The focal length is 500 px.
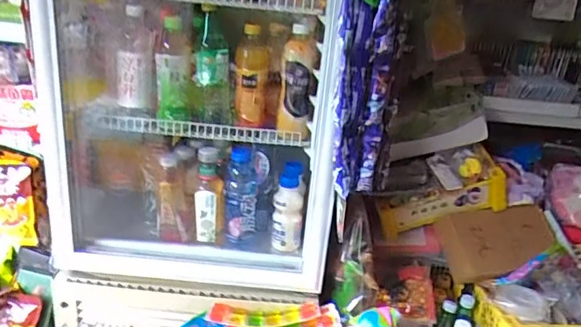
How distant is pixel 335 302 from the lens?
972 mm

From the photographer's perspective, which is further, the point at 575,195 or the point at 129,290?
the point at 575,195

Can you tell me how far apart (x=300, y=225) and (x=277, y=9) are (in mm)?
416

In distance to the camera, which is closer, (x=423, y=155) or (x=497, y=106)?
(x=423, y=155)

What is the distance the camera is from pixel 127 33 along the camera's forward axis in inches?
35.09

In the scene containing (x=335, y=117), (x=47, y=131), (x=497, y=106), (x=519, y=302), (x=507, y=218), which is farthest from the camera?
(x=497, y=106)

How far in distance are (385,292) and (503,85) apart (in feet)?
2.129

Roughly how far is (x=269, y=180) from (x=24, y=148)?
527mm

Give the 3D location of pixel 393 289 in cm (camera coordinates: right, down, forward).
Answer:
(21.3, 26.0, 103.8)

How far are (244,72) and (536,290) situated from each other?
75.1cm

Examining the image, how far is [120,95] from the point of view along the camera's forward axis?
930 millimetres

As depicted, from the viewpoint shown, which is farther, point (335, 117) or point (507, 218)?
point (507, 218)

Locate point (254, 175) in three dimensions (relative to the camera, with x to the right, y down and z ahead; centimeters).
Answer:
(-7.2, 2.4, 100.2)

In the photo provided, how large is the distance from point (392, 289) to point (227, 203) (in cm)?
38.5

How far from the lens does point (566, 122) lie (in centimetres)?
129.8

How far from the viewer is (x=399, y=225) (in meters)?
1.117

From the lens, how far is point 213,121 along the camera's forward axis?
93.5 centimetres

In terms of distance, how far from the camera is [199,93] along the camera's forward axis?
93.8 centimetres

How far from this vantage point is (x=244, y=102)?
3.142 feet

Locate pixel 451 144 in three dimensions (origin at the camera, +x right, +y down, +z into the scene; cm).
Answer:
(34.5, -4.0, 108.0)

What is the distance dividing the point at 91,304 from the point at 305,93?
0.576m

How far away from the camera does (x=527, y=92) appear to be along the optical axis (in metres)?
1.304

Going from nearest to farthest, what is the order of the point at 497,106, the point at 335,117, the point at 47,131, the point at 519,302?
the point at 335,117, the point at 47,131, the point at 519,302, the point at 497,106
